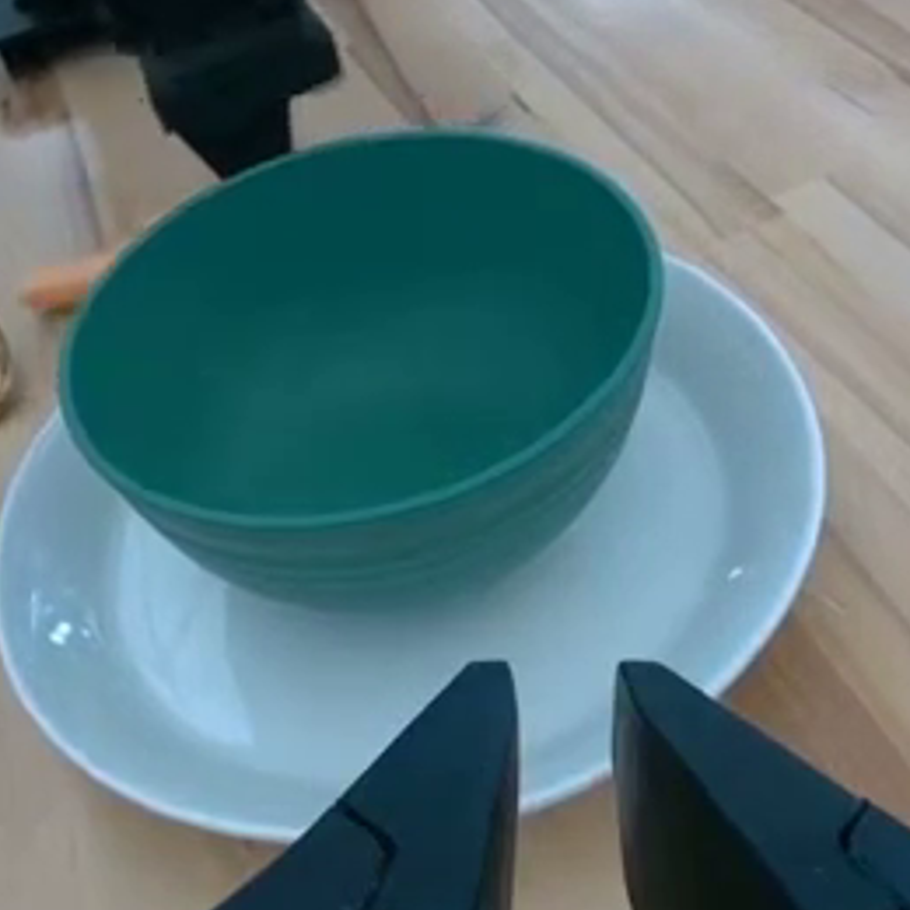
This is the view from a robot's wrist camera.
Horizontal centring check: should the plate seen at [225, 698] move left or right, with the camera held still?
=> Right
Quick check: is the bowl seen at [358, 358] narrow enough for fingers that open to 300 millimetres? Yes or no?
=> Yes
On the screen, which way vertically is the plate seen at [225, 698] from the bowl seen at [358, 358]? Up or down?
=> Down
